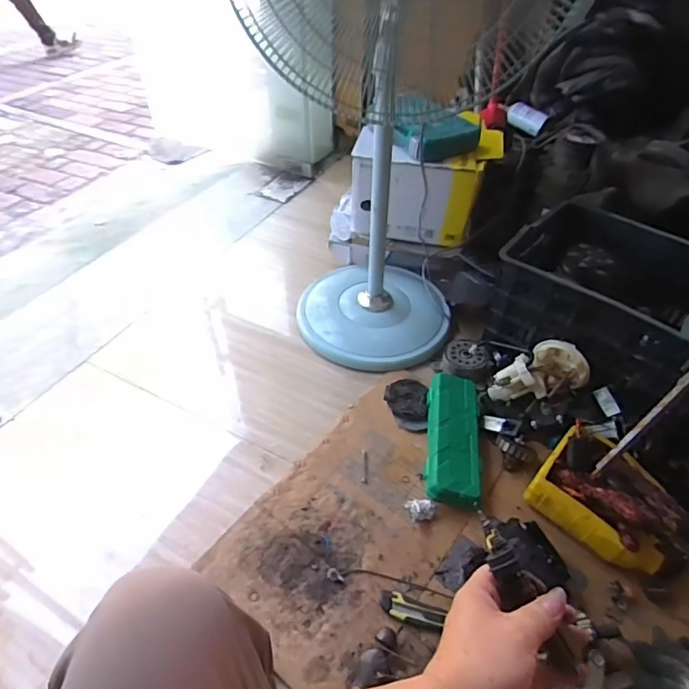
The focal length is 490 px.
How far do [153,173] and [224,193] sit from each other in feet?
2.205

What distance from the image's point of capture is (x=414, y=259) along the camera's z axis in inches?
51.95

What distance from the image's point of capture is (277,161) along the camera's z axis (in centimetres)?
191.4

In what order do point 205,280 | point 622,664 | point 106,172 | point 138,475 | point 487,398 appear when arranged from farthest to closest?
point 106,172 > point 205,280 > point 487,398 > point 138,475 > point 622,664

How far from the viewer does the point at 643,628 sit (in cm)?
74.3

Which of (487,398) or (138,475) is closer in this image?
(138,475)

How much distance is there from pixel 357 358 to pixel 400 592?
533mm

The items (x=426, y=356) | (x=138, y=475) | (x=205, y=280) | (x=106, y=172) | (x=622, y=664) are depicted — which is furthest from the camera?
(x=106, y=172)

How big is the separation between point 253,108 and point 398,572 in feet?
7.151

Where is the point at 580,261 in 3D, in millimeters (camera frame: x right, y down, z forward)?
(553, -194, 1141)

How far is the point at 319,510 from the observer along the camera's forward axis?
900 millimetres

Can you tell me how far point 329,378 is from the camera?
114.4 cm

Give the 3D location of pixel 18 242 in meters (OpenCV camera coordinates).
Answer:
(-1.209, -0.379, 1.811)

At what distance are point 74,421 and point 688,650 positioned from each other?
117.1cm

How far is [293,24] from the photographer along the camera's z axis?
0.736 metres

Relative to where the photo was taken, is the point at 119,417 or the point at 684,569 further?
the point at 119,417

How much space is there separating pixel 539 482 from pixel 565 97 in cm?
131.1

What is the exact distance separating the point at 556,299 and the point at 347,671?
78.2cm

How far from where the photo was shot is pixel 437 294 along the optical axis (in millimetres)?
1305

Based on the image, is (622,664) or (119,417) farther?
(119,417)

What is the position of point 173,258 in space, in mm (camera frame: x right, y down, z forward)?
(-550, -278, 1572)

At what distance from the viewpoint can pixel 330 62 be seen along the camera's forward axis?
74.4 centimetres

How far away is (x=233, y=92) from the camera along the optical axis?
7.603 feet
